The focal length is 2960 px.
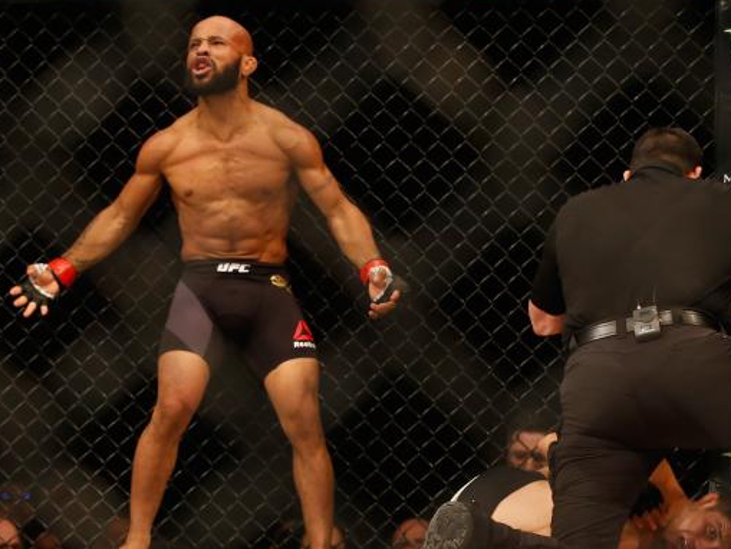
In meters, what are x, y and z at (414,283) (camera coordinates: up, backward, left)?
(-0.03, -8.12, -0.13)

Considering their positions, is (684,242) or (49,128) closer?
(684,242)

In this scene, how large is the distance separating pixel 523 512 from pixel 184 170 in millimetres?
1496

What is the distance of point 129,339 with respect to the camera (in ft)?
27.4

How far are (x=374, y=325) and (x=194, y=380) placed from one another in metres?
1.86

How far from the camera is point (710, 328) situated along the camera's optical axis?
4.95 meters

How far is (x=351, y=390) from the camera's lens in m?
8.03

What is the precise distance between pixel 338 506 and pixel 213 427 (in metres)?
0.43

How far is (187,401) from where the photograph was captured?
616 cm

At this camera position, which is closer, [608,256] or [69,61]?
[608,256]

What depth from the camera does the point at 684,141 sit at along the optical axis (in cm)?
528

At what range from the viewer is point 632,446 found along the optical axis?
4853 mm

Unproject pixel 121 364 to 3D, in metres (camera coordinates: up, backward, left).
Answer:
(-0.25, -8.39, 0.69)

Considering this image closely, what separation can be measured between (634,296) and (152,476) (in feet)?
5.04

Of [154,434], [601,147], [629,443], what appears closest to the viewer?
[629,443]

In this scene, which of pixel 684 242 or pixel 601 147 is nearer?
pixel 684 242

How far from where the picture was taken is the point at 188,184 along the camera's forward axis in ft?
21.5

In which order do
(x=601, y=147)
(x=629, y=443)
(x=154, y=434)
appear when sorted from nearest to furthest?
(x=629, y=443), (x=154, y=434), (x=601, y=147)

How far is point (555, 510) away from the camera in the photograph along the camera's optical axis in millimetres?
4849

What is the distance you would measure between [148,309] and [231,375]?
1.55ft

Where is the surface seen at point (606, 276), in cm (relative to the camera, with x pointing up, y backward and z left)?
(0, -501, -41)

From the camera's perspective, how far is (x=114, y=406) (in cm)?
839

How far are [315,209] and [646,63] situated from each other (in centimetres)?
101
